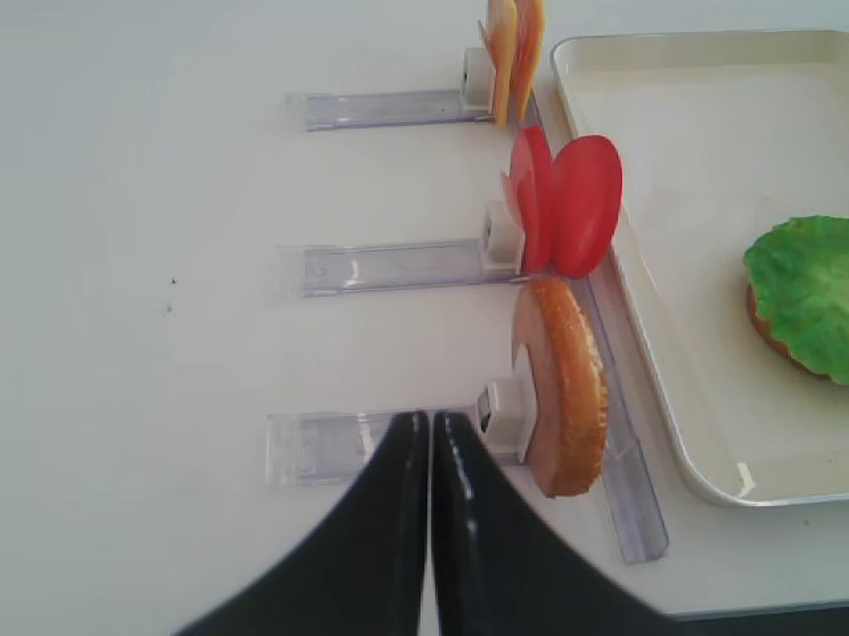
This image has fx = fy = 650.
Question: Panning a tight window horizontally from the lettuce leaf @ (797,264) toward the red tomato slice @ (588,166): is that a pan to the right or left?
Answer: left

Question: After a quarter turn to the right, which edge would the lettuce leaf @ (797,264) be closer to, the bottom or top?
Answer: bottom

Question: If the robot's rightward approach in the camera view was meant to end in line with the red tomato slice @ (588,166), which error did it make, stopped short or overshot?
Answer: stopped short

